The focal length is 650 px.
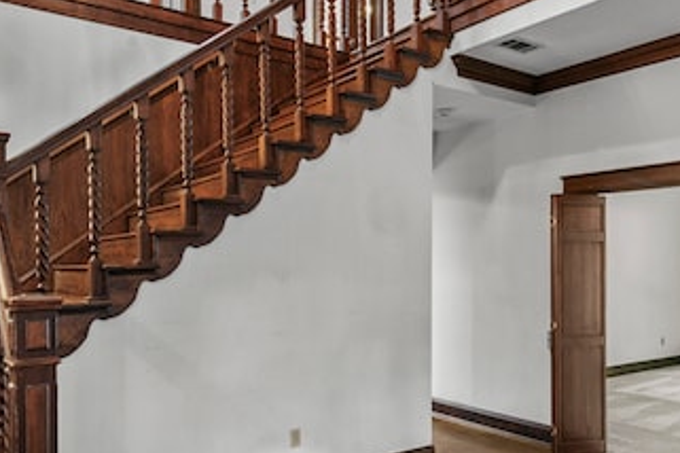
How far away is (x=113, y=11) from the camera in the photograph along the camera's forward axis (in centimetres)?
421

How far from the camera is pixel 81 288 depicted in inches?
134

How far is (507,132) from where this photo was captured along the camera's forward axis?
19.6 feet

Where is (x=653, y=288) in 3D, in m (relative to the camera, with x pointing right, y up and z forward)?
(4.57, -0.94, 9.64)

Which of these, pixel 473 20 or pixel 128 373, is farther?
pixel 473 20

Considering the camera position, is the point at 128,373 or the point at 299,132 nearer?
the point at 128,373

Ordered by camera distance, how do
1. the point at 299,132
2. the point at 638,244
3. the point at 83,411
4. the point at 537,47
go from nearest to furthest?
1. the point at 83,411
2. the point at 299,132
3. the point at 537,47
4. the point at 638,244

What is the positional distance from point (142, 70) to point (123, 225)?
1037 millimetres

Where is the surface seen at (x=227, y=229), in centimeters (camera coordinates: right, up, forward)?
(-68, -3, 387)

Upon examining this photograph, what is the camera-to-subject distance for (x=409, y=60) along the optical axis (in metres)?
4.78

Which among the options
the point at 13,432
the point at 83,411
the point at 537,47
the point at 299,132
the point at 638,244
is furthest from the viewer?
the point at 638,244

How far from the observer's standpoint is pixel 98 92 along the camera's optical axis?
13.5 feet

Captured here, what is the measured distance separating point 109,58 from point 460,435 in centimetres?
424

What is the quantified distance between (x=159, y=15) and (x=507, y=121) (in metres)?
3.18

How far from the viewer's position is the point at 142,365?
11.6 ft

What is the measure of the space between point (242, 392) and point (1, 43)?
2.51m

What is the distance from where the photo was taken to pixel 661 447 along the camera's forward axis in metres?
5.49

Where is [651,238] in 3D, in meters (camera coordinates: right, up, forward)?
(4.52, -0.19, 9.64)

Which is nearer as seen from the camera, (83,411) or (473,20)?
(83,411)

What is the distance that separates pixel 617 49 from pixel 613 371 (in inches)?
216

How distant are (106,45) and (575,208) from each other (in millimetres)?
3743

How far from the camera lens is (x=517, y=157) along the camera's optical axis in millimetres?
5862

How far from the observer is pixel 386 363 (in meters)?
4.61
